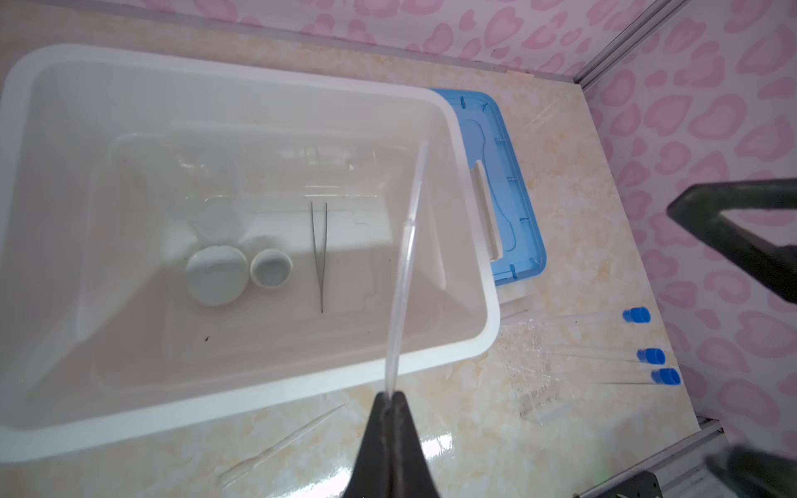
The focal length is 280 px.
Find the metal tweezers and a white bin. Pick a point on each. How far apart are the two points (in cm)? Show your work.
Metal tweezers: pixel (319, 256), depth ≈ 37.4 cm
White bin: pixel (123, 362), depth ≈ 23.1 cm
Difference in the image plane ≈ 15.0 cm
Depth difference = 37.4 - 23.1 = 14.3 cm
Straight-line distance = √(difference in the image plane² + depth difference²) = √(15.0² + 14.3²) = 20.7 cm
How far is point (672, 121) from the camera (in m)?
0.558
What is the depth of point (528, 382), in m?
0.424
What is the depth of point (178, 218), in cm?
33.4
